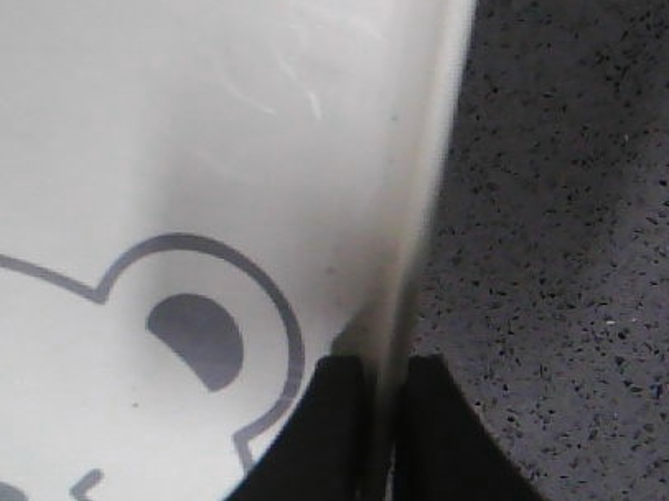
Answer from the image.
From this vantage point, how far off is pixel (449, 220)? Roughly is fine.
269 mm
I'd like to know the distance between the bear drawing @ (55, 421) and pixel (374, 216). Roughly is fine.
80 mm
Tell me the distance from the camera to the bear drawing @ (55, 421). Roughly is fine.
168 mm
